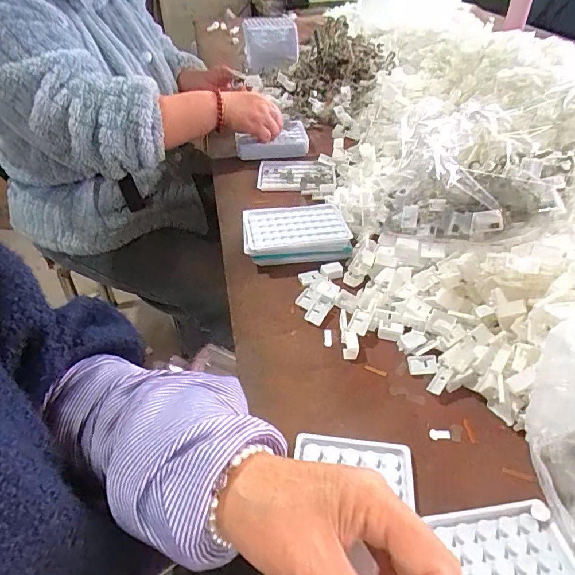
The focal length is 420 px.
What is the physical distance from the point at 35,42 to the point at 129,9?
0.307 m

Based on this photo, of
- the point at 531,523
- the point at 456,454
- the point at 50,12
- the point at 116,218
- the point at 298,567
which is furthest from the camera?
the point at 116,218

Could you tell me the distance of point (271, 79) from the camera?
101.0 centimetres

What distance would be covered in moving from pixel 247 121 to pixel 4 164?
0.520 m

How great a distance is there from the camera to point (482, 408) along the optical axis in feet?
1.271

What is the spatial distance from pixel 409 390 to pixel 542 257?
0.176 metres

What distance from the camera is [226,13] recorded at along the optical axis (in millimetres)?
2117

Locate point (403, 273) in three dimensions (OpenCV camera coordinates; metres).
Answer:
(0.131, -0.016, 0.474)

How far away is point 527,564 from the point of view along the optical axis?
0.278 m

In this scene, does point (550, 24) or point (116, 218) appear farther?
point (550, 24)

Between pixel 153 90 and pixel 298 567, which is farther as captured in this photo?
pixel 153 90

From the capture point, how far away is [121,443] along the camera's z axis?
26.1 cm

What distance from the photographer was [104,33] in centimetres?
76.2

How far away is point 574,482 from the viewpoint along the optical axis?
0.312 metres

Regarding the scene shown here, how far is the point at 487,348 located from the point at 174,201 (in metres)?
0.758

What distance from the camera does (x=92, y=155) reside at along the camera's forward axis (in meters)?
0.666

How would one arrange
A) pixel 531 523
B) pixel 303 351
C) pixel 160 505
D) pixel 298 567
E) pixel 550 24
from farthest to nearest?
pixel 550 24 > pixel 303 351 > pixel 531 523 > pixel 160 505 > pixel 298 567

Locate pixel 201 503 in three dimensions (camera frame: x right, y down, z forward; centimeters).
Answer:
(-4.4, 11.0, 21.3)

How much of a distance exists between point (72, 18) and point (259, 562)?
0.835 m

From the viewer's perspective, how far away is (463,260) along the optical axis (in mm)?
413

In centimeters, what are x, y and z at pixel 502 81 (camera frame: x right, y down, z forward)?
(36.2, -34.7, 70.3)

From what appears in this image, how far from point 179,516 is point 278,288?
0.319 meters

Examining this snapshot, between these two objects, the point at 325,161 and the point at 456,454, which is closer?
the point at 456,454
